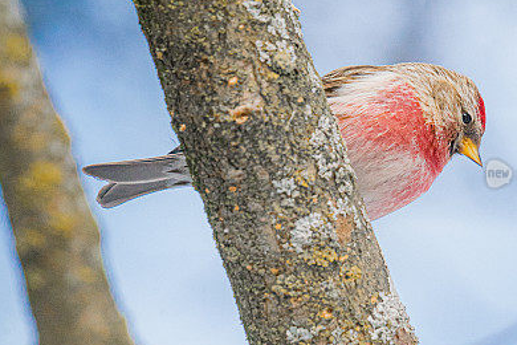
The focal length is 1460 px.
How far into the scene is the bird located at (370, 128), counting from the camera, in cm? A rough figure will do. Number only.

43

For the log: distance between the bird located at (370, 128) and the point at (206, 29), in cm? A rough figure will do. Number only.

11

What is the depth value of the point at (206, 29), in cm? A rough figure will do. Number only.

33

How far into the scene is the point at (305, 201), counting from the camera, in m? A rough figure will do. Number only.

0.33

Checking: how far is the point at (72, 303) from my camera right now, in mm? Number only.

497

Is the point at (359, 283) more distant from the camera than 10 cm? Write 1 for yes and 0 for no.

1

